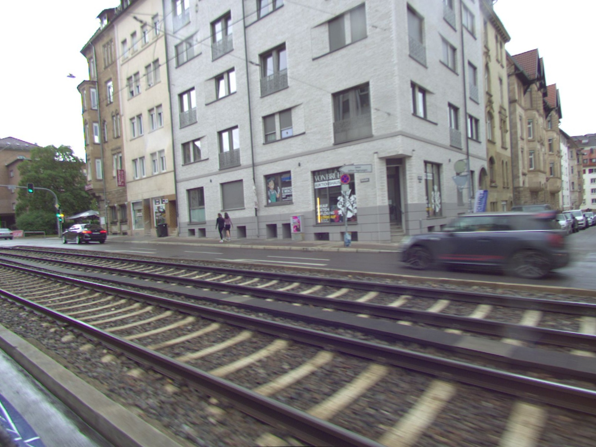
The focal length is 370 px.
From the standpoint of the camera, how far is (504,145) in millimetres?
32520

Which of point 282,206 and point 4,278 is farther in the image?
point 282,206

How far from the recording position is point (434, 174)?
19.8 m

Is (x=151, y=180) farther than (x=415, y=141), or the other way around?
(x=151, y=180)

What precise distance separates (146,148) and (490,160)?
28197 mm

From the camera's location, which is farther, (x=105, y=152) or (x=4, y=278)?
(x=105, y=152)

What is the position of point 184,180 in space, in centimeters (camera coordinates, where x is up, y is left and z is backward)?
(305, 836, -2739)

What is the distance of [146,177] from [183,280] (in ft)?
82.5

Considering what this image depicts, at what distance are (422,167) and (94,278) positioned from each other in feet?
47.7

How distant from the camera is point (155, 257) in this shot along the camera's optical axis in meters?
16.1

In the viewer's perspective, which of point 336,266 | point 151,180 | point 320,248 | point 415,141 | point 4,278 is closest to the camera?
point 336,266

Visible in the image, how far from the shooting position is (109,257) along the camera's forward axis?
16125 mm

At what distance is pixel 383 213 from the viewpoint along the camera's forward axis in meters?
17.1

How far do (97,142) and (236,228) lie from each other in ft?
86.4

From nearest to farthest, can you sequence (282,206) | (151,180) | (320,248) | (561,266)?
(561,266) → (320,248) → (282,206) → (151,180)

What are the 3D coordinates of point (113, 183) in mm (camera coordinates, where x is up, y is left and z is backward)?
(3759, 17750, -35575)

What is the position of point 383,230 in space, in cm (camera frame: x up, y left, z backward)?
(-29, -395, -1713)

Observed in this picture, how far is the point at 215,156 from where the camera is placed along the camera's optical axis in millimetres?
24915

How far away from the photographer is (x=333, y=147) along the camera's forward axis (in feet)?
61.1

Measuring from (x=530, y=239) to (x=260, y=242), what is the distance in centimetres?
1519

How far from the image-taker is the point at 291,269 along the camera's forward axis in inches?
377

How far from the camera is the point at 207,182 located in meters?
25.7

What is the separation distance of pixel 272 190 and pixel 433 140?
30.2ft
